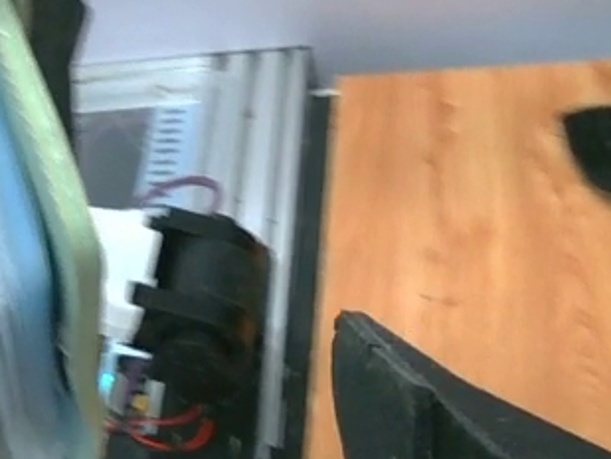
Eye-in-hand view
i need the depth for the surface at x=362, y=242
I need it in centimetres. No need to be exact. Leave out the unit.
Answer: 64
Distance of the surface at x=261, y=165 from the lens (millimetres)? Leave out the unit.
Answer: 691
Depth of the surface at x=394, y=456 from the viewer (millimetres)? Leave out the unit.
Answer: 106
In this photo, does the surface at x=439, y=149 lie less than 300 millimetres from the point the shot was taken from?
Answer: No
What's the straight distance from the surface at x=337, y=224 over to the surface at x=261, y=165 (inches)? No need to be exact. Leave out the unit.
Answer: 3
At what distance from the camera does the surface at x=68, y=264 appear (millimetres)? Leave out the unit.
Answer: 105
